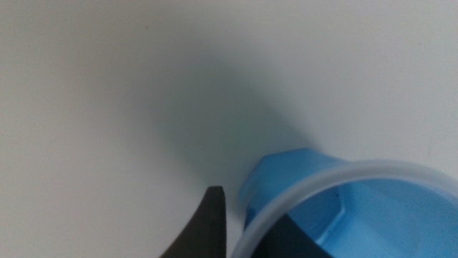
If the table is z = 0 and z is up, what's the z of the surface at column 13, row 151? about 0.0cm
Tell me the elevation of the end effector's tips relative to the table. about 2.5cm
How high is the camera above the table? about 14.1cm
